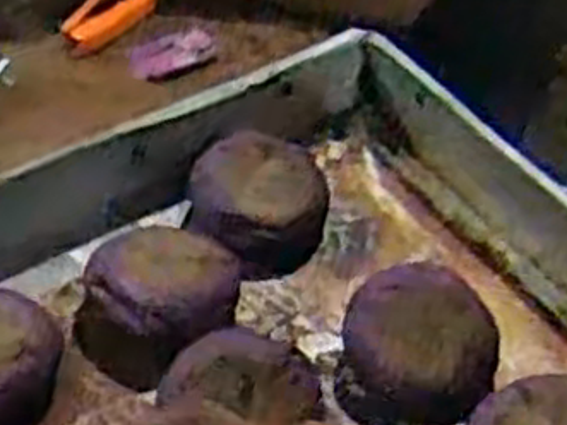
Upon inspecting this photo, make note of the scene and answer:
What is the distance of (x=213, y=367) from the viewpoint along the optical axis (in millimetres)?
649

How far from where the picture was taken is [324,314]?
720 mm

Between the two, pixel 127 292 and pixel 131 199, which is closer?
pixel 127 292

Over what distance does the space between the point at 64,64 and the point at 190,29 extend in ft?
0.373

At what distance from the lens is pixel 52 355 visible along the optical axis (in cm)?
65.8

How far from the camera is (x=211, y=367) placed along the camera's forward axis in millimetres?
649

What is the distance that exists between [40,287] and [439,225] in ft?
0.805

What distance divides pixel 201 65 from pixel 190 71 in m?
0.012

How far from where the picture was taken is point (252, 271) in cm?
73.3

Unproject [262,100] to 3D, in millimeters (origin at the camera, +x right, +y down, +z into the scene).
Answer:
(-13, -71, 795)

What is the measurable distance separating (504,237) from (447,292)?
0.090 metres

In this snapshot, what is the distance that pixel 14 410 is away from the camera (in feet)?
2.145

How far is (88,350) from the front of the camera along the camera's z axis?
0.705 metres

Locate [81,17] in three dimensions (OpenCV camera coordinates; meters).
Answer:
(-0.171, -0.163, 1.058)

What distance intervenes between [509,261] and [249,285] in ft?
0.513

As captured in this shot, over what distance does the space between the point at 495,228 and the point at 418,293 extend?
0.104 m

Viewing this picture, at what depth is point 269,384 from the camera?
0.648 m

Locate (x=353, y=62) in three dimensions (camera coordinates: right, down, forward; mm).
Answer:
(45, -95, 807)

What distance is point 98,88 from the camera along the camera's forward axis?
104.9cm

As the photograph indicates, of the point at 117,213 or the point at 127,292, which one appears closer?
the point at 127,292
